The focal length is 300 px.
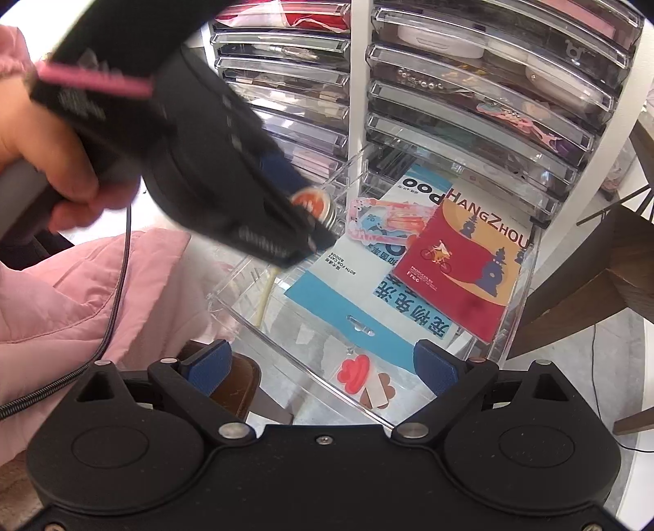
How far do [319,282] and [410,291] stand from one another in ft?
0.28

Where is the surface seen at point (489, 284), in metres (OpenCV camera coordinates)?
(0.165, 0.017, 0.269)

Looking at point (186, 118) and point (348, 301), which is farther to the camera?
point (348, 301)

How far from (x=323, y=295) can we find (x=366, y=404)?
0.347 feet

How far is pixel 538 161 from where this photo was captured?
218mm

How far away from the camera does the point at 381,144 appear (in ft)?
1.13

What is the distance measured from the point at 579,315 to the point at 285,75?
0.51 metres

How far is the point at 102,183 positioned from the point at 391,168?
1.111 feet

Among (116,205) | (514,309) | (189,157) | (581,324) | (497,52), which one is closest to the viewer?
(189,157)

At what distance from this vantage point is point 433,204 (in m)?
0.32

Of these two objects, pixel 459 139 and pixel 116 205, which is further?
pixel 459 139

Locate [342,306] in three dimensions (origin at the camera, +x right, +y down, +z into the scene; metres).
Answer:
(0.018, 0.035, 0.270)

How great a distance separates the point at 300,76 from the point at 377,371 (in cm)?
33.9

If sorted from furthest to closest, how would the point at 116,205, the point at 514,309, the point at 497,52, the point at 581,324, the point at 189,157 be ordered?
the point at 581,324
the point at 514,309
the point at 497,52
the point at 116,205
the point at 189,157

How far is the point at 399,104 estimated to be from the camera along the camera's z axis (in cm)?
27.0

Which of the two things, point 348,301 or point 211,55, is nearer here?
point 348,301

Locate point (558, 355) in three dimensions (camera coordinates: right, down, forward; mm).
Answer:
(758, 284, 727)

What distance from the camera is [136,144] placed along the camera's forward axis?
0.08 m

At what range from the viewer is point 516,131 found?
0.22 meters

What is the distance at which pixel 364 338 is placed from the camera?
9.96 inches

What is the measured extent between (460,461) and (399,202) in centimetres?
31.1

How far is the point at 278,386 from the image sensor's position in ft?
2.46

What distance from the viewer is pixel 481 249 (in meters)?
0.29
